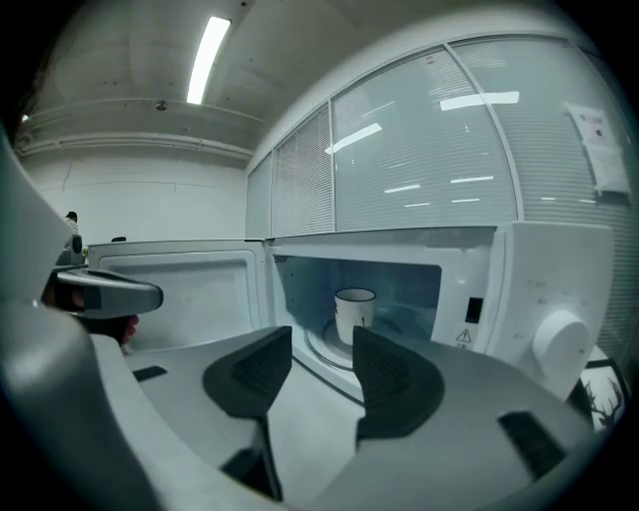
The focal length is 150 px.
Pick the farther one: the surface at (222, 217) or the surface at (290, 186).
The surface at (222, 217).
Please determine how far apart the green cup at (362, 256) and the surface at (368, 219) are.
Not in view.
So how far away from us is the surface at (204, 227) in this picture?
2.29 metres.
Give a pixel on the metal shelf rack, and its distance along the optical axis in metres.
Not found.
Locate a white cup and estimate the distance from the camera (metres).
(354, 311), 0.24 metres
